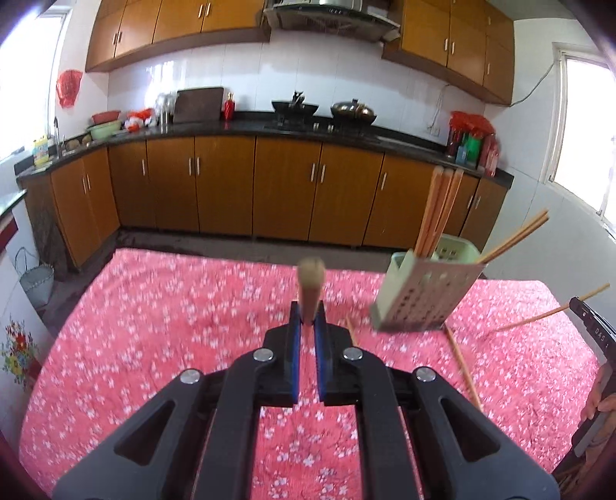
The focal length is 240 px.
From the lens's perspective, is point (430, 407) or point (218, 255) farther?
point (218, 255)

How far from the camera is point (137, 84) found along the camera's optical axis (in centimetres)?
134.0

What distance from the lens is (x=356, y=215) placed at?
1.539 meters

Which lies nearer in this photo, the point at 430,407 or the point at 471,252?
the point at 430,407

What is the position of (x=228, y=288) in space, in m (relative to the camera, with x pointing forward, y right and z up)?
(0.367, -0.126, -0.061)

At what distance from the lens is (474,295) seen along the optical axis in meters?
0.429

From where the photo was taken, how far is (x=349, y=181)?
4.610 ft

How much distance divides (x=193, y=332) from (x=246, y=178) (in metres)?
1.239

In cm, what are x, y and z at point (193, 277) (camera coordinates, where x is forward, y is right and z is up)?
(37.4, -19.6, -4.5)

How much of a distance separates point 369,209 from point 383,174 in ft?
0.841

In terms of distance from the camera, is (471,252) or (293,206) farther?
(293,206)

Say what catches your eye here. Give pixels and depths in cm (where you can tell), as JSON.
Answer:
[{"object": "pale green perforated utensil holder", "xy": [420, 292], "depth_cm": 28.8}, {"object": "wooden chopstick", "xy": [310, 285]}, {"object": "pink floral tablecloth", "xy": [173, 327], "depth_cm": 28.3}, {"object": "dark counter carrying pots", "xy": [295, 132], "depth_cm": 124.1}]

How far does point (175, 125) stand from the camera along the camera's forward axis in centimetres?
143.4

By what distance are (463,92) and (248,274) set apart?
7.936 ft

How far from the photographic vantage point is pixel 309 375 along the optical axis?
0.862ft

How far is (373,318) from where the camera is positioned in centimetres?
34.9

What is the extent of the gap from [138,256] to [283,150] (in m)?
1.096

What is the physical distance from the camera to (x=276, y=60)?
1.397 metres
